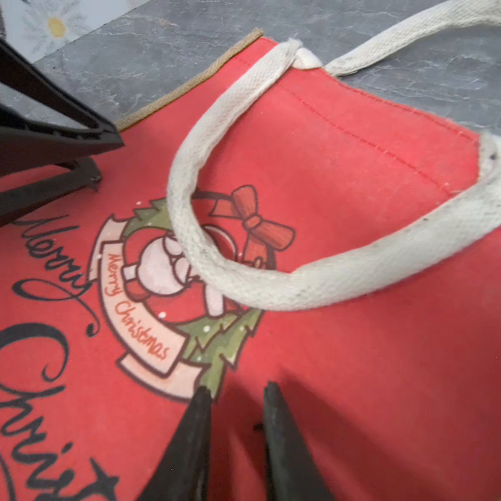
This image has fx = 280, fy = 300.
Identify whether the red cloth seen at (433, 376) is left or right of the gripper in the image.
(A) right
(B) left
(A)
Checking: how far is the red cloth from my camera right now?
(A) 10 cm
(B) 6 cm
(A)
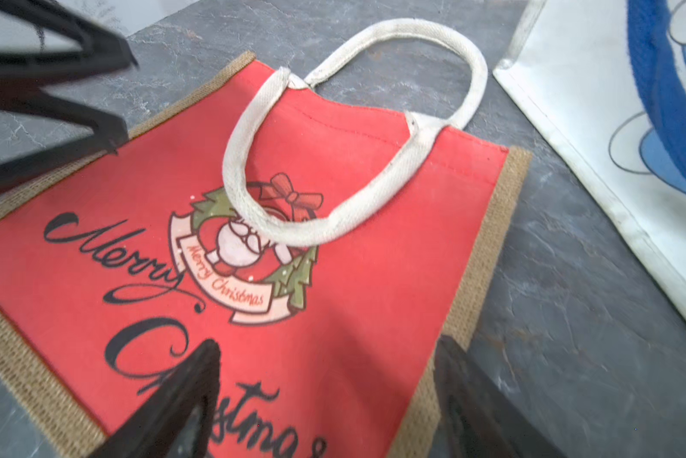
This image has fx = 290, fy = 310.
Identify whether the red bag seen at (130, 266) is left or right of the gripper in the image.
(A) left
(B) right
(A)
Checking: how far is the red bag from my camera right now?
(A) 9 cm
(B) 20 cm
(B)
